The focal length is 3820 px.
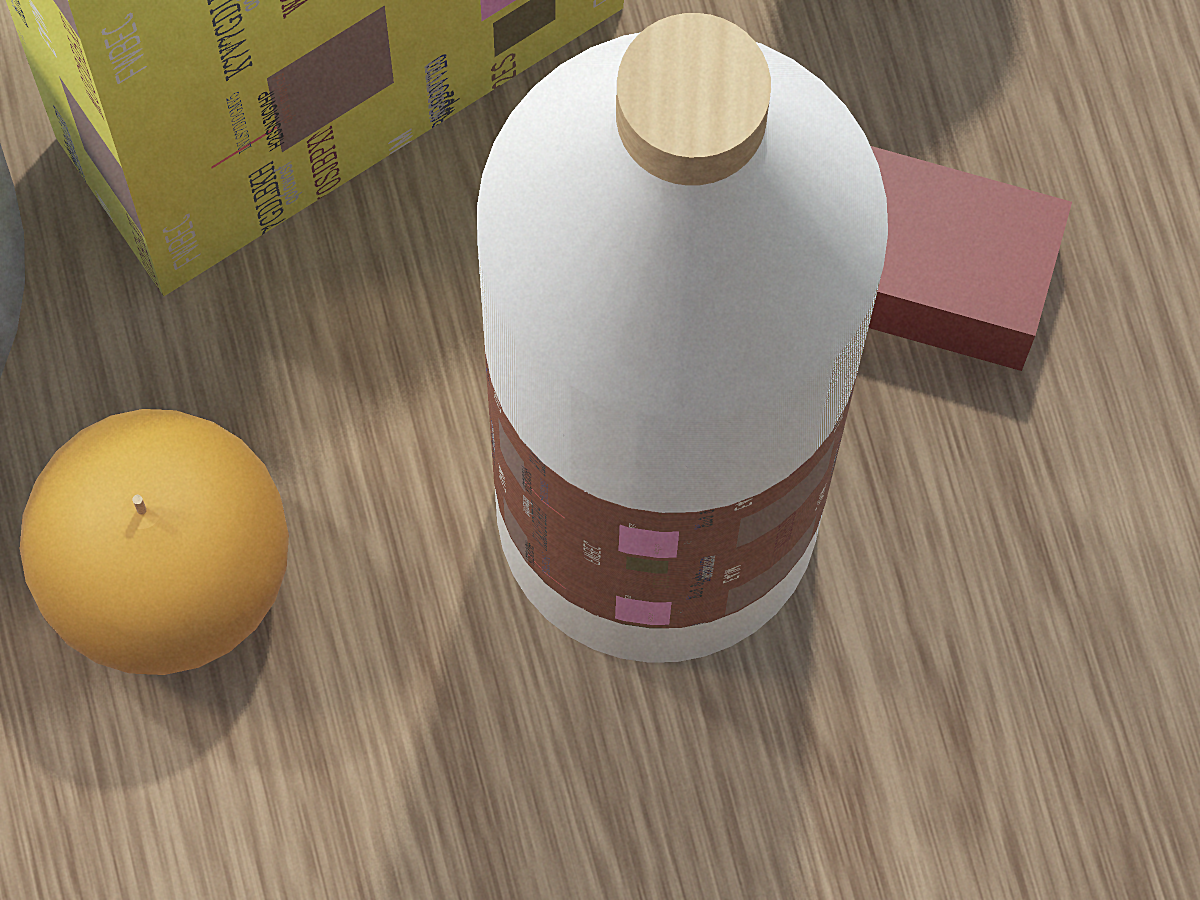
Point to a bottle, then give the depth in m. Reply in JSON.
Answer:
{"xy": [673, 332], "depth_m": 0.785}

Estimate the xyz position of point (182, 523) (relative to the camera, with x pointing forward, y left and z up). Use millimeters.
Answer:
(971, 106, -19)

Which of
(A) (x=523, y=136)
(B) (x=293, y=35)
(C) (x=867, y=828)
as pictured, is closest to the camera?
(A) (x=523, y=136)

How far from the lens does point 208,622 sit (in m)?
0.98

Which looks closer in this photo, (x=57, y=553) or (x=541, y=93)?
(x=541, y=93)

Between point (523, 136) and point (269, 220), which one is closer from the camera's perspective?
point (523, 136)

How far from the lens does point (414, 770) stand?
3.340ft

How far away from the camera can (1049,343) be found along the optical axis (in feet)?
3.45

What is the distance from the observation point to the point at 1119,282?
1.06 metres

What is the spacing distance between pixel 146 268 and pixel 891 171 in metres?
0.21

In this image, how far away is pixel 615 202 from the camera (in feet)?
2.52

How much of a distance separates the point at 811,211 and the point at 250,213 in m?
0.29

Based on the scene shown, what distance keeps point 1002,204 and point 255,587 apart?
227mm

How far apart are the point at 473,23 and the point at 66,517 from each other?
0.562 ft

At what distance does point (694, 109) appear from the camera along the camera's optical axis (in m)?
0.74

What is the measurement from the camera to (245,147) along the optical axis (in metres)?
0.99

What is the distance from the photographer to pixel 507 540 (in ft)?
3.31

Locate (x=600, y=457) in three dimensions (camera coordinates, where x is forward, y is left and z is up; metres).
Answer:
(0.846, 0.000, -0.002)
